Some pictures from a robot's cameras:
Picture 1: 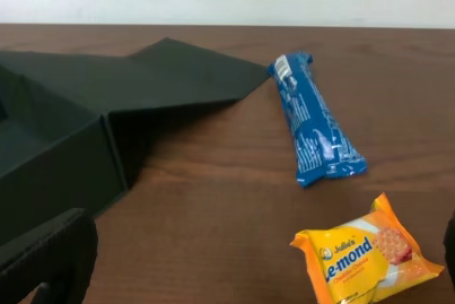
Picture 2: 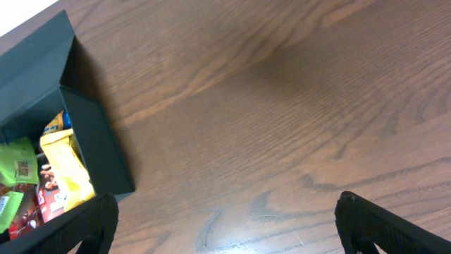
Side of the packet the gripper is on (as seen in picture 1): left
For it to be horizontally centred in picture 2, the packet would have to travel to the right.
